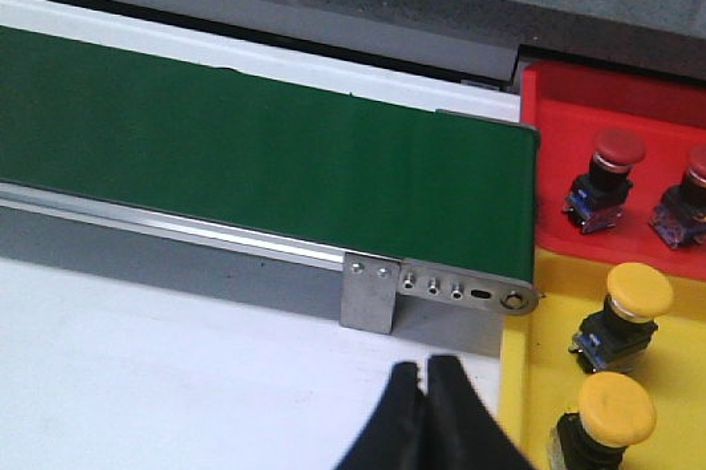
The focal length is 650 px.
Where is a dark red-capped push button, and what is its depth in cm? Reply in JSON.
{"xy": [617, 146], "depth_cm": 45.7}
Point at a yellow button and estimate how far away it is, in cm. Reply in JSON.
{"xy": [617, 413], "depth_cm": 31.0}
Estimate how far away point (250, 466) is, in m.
0.35
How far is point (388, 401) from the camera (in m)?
0.10
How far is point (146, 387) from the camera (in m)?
0.37
